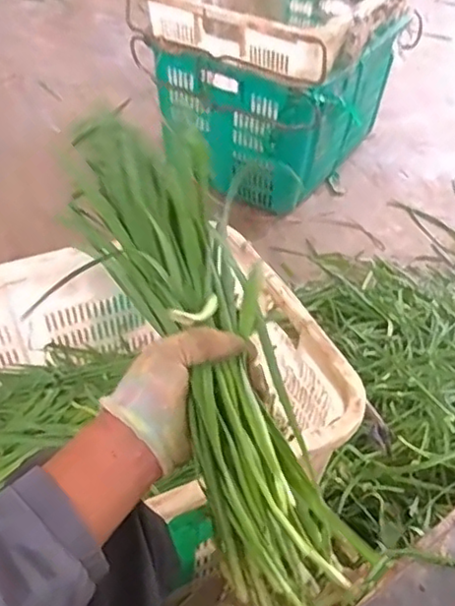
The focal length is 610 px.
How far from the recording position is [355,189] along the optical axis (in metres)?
1.813

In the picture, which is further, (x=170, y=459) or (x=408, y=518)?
(x=408, y=518)

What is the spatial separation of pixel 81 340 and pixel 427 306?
74.5cm

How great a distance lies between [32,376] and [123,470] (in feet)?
2.189

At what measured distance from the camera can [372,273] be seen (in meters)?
1.497

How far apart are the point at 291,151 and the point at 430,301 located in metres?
0.509

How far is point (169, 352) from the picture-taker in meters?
0.446

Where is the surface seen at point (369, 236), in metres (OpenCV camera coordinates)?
(0.378, -0.175, 1.637)

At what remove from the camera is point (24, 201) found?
1840 millimetres

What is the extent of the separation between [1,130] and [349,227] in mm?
1117

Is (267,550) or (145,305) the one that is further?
(145,305)

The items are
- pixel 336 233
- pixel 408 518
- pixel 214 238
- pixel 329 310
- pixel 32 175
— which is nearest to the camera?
pixel 214 238

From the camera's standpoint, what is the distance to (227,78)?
59.37 inches

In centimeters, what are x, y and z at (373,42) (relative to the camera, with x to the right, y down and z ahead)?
(37.8, -66.3, 163.5)

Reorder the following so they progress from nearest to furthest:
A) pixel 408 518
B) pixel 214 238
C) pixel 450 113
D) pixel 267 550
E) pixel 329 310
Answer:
pixel 267 550 < pixel 214 238 < pixel 408 518 < pixel 329 310 < pixel 450 113

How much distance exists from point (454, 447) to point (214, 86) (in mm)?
1021

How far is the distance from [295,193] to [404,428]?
821mm

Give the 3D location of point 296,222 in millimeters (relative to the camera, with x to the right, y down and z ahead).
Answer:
(188, -213, 1673)

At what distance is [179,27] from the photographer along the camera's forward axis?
4.890ft

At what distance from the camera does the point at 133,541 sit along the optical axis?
1.599 feet

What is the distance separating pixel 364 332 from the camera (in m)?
1.289

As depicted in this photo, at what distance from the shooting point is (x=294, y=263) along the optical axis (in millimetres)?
1532

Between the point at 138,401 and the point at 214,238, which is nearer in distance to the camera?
the point at 138,401
